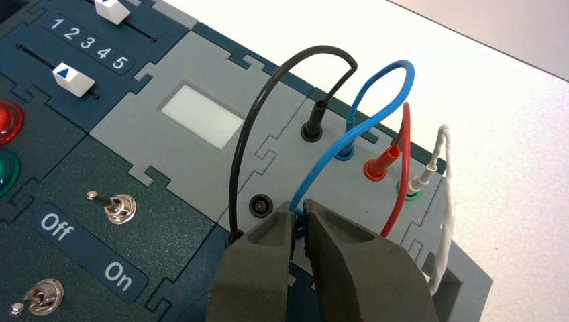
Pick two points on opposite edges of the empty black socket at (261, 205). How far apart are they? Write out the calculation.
Actual size ≈ 1.3 cm
Edges: (249, 205), (272, 205)
Size in pixels = 272 - 249 = 23 px
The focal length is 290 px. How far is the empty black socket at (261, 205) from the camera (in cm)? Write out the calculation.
Depth = focal length * actual size / size in pixels = 290 * 1.3 / 23 = 16.4 cm
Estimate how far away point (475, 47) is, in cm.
31.8
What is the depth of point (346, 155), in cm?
17.7
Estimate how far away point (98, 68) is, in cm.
19.0
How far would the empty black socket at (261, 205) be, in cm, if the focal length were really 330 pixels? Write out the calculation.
Depth = focal length * actual size / size in pixels = 330 * 1.3 / 23 = 18.7 cm
